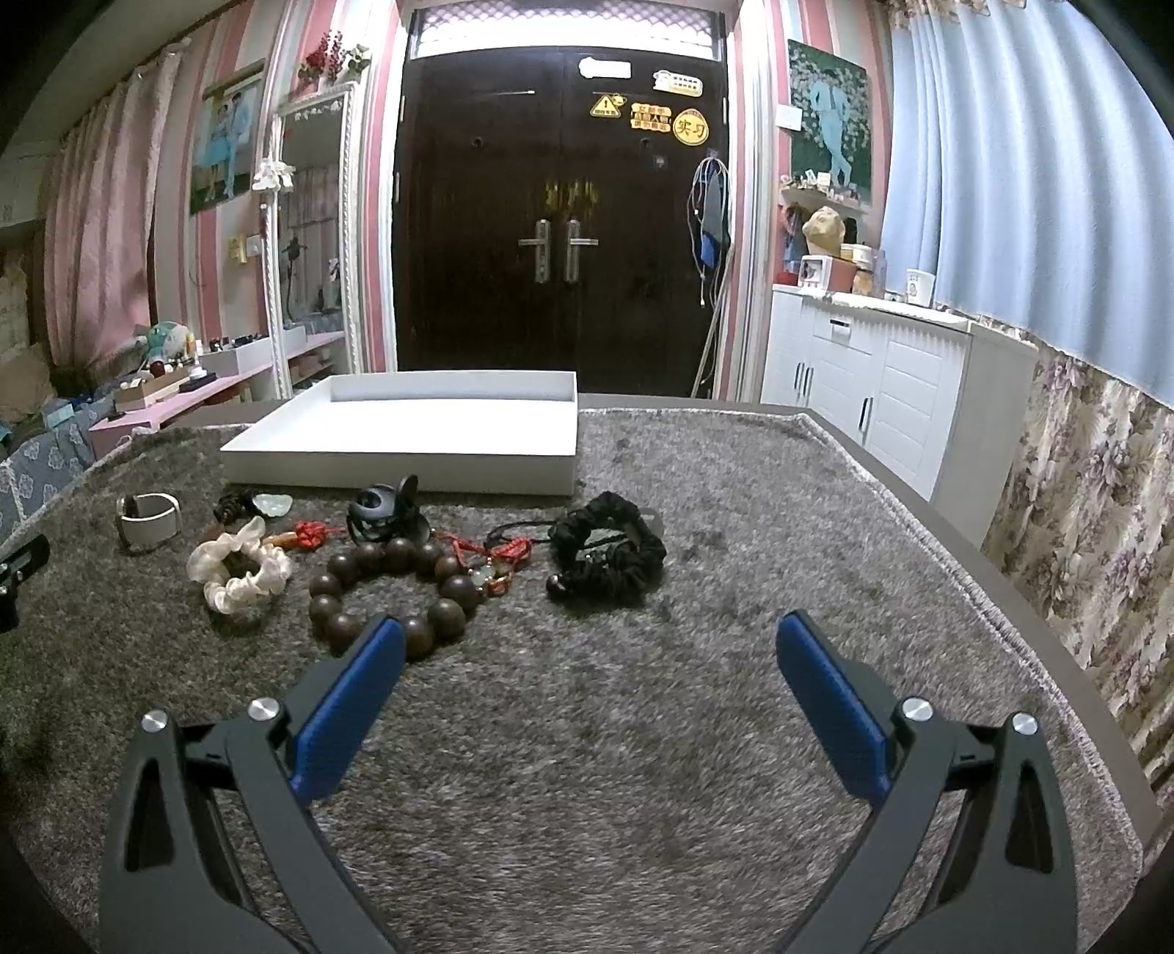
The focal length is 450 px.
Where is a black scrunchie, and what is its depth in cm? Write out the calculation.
Position in the image: (617, 574)
Endpoints: (604, 601), (610, 492)
Size in the image = √((610 − 604)² + (601 − 492)²) = 109 px
Physical size ≈ 6.1 cm
Depth = focal length × physical size ÷ size in the image = 450 × 6.1 ÷ 109 = 25.2 cm
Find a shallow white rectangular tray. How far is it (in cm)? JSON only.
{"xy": [470, 432], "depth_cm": 44.5}
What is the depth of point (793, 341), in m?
1.408
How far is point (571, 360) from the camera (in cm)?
194.9
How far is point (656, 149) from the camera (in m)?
1.524
